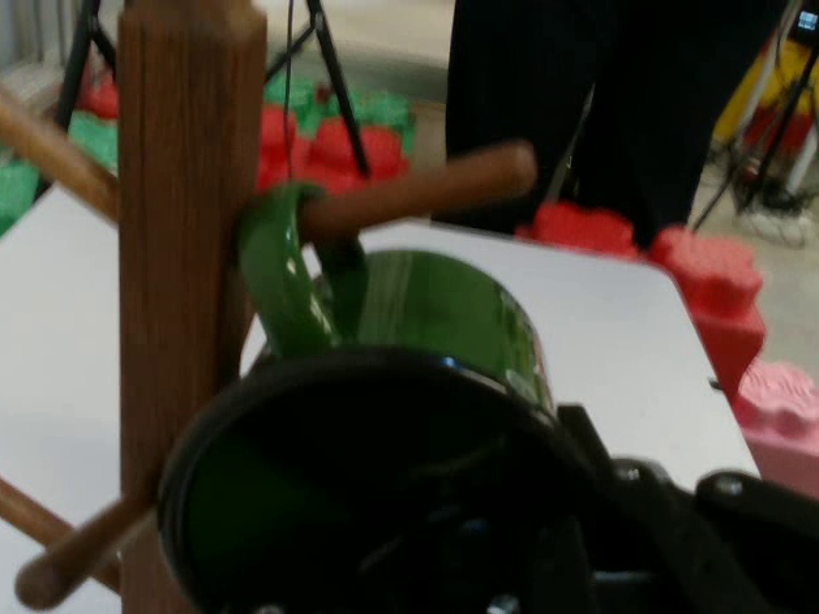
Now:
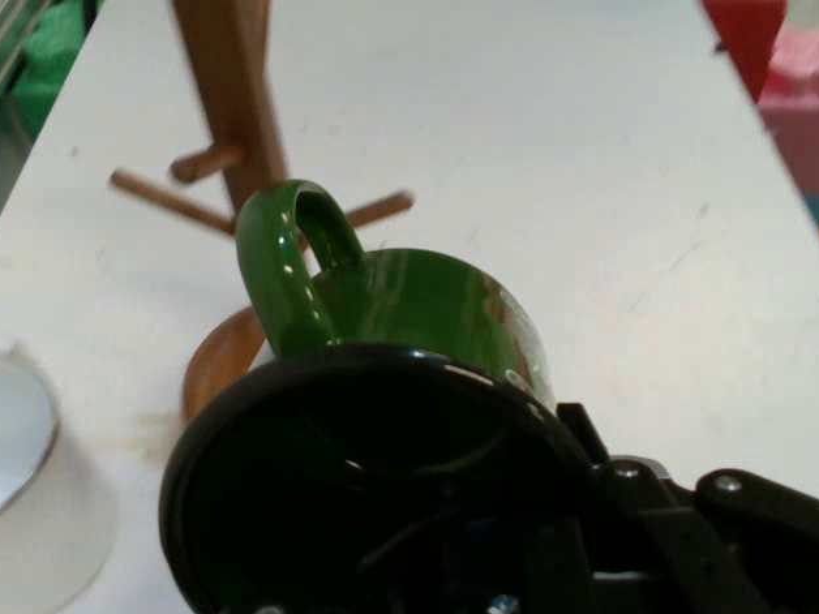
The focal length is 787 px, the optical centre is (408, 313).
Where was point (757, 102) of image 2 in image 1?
hidden
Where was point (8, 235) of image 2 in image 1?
out of view
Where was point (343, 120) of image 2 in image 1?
hidden
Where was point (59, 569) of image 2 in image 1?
out of view
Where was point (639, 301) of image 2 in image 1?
out of view
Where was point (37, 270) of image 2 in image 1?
out of view
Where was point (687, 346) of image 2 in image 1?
out of view
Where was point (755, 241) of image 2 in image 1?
out of view
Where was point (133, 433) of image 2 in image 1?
out of view
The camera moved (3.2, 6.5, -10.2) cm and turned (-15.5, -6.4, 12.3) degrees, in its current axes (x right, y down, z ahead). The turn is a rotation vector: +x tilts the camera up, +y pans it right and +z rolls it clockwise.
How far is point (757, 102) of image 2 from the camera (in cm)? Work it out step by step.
Same point in image 1: hidden, so can't triangulate
Estimated depth ≈ 105.8 cm
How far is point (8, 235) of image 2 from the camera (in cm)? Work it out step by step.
Same point in image 1: out of view, so can't triangulate
Estimated depth ≈ 60.3 cm
